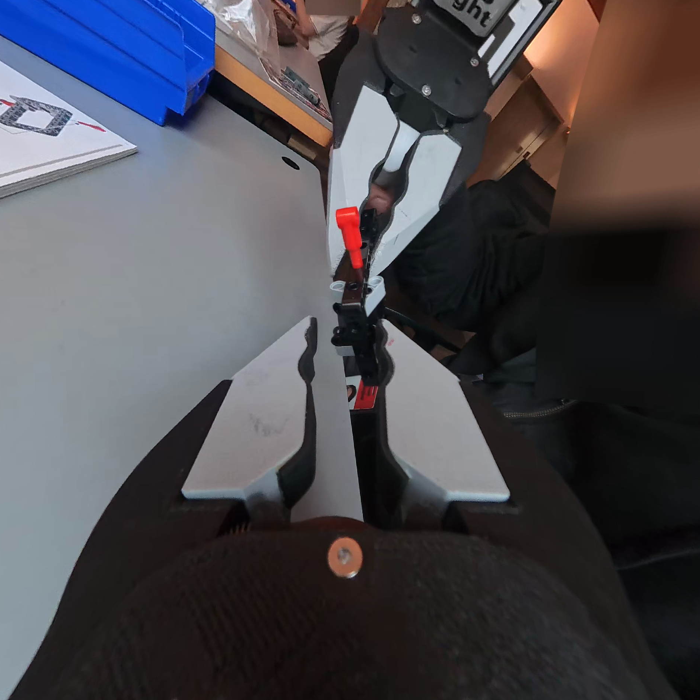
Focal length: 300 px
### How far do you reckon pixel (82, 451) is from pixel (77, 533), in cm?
Approx. 3.5 cm.

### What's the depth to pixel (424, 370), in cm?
Approx. 9.9 cm.

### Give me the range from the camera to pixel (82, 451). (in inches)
Approx. 5.4 in.

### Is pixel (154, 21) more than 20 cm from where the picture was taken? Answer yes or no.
Yes.

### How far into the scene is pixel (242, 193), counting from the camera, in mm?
Approx. 371 mm.

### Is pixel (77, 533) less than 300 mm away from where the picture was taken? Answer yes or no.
Yes.

